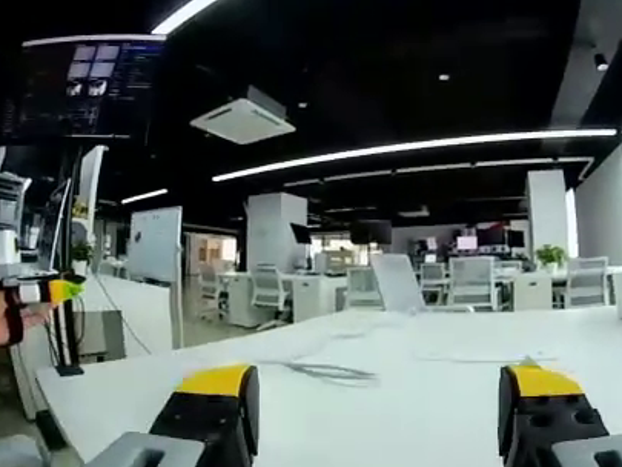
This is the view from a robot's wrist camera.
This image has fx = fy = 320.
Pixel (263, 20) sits 226 centimeters from the camera.
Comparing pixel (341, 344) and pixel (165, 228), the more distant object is pixel (165, 228).
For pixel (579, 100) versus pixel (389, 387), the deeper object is pixel (579, 100).
